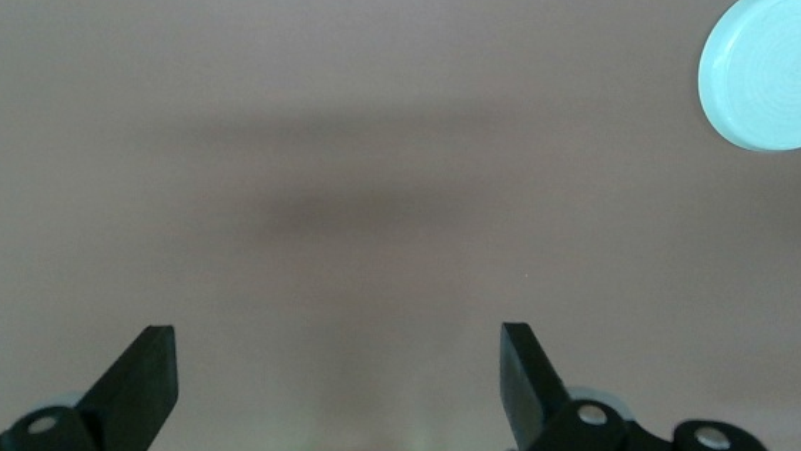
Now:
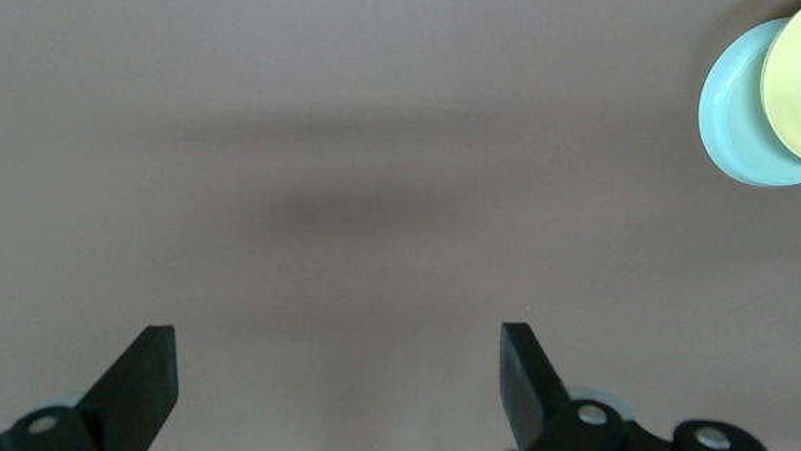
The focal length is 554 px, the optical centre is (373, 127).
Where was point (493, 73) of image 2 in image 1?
[491, 37]
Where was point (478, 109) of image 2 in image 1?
[475, 74]
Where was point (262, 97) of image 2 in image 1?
[258, 62]
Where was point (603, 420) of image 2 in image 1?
on the gripper
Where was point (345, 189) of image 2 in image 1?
[342, 155]
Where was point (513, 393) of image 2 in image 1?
on the gripper
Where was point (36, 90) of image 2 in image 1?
[30, 56]
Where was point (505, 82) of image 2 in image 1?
[502, 46]
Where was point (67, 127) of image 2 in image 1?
[62, 94]
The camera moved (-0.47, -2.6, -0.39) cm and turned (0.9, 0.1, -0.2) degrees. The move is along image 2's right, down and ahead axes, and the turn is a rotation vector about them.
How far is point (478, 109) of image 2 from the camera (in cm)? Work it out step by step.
In image 1: (475, 74)
Lens distortion: small
Corrected for the turn = (475, 74) rotated by (-0.9, -0.1, 0.2) degrees = (474, 83)
Disparity in y = 83 - 109 = -26 px
Pixels from centre = 83 - 127 = -44 px
Depth = (focal length * move down - pixels from centre * move ahead) / disparity = (554 * (-2.6) - (-44) * (-0.39)) / (-26) = (-1440.4 - 17.16) / (-26) = -1457.56 / (-26) = 56.1 cm
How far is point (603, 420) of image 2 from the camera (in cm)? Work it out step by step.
In image 1: it moves with the camera, so can't triangulate
Depth by eye ≈ 10.1 cm
